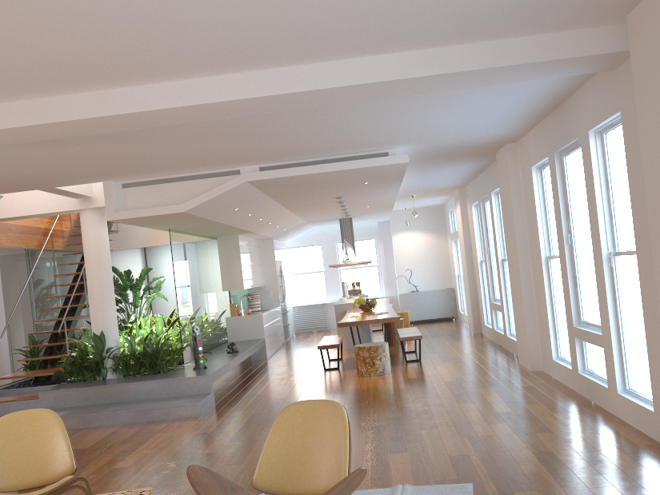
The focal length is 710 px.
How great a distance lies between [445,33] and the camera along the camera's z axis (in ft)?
14.3

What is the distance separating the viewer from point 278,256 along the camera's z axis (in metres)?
15.8

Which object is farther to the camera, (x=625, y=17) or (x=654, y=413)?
(x=654, y=413)

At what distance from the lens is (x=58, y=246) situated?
38.0 feet

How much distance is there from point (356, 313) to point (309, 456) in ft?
26.2

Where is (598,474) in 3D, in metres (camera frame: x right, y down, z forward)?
(1.66, 1.41, 4.36)

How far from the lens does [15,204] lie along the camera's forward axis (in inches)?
361

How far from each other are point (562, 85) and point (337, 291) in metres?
12.4

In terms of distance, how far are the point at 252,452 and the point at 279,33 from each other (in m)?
3.47

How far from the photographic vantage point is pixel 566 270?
270 inches

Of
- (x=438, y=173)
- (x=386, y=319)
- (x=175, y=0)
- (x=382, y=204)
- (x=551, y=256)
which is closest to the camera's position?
(x=175, y=0)

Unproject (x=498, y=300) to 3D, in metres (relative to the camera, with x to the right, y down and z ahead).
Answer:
(2.66, 0.84, 11.21)

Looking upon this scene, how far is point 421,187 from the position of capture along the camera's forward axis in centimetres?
1229

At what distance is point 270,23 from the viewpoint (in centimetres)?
386

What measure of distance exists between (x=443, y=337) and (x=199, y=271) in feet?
15.5

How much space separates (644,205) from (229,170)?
15.2 feet

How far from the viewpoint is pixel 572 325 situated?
6.82m

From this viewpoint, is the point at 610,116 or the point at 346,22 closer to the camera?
the point at 346,22

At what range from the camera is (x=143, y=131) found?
5.70 metres

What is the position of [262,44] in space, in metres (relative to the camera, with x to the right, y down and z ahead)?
(-0.40, -1.19, 4.19)

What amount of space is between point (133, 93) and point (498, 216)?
6.86 m

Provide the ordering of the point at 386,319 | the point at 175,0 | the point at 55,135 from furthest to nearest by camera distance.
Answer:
the point at 386,319 > the point at 55,135 > the point at 175,0

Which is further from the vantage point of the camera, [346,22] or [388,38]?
[388,38]
